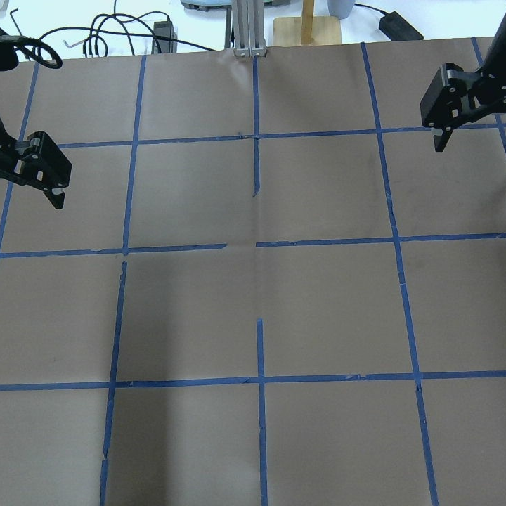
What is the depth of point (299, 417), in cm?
75.8
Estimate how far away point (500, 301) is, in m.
0.819
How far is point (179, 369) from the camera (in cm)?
79.7
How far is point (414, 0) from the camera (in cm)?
121.9
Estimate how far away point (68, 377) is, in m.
0.801
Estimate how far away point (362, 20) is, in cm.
120.4
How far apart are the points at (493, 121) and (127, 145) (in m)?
0.725
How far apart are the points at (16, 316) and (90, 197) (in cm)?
25.5
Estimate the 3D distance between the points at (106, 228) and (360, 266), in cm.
46.8
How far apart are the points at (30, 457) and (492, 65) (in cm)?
79.3
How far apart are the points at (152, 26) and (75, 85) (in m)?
0.279
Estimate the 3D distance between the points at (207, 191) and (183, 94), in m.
0.247
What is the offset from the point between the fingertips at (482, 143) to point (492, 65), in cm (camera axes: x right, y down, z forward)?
-4.5, -4.1, -11.1
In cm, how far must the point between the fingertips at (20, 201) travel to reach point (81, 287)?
33.5
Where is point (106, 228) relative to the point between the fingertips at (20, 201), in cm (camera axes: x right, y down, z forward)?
-0.4, 1.3, 35.5
